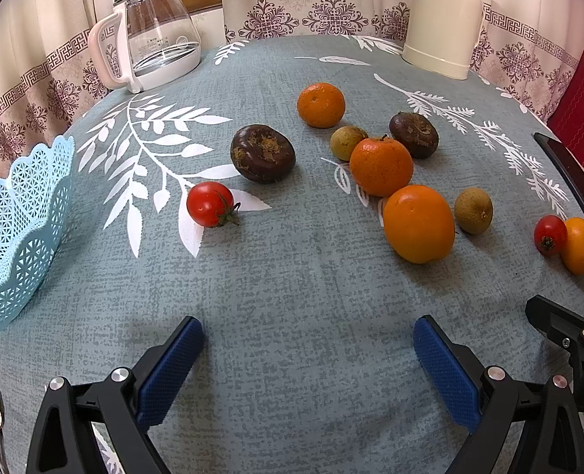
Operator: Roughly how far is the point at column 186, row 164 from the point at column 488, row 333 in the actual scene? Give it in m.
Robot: About 0.226 m apart.
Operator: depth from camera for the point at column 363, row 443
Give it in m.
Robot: 0.076 m.
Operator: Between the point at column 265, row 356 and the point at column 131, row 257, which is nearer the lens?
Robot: The point at column 265, row 356 is nearer.
